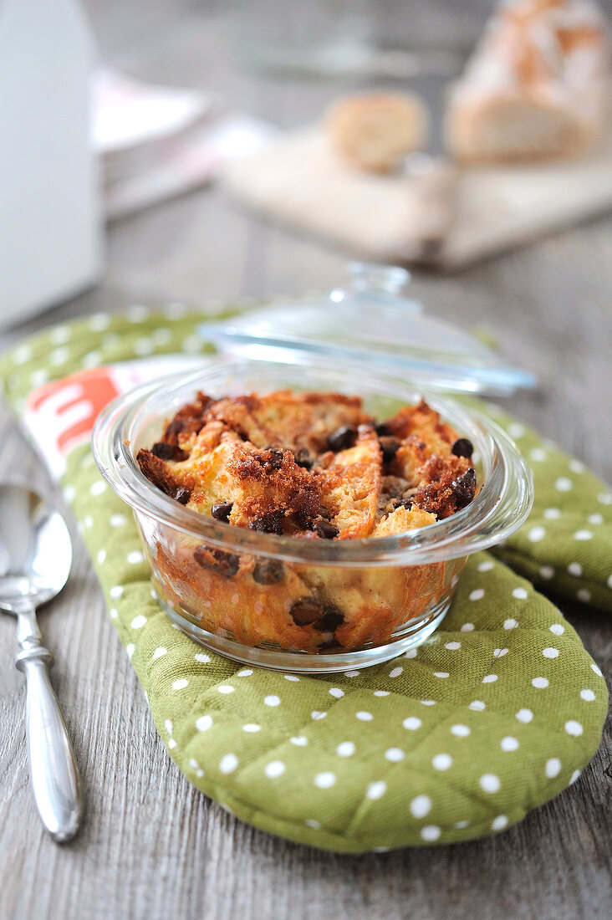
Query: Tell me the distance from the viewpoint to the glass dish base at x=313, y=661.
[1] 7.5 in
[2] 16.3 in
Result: [2]
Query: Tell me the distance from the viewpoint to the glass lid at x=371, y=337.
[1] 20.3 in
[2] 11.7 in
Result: [1]
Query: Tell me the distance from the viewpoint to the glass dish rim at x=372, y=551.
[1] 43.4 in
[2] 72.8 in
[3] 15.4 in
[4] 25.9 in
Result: [3]
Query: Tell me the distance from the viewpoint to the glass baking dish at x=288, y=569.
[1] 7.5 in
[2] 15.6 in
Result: [2]
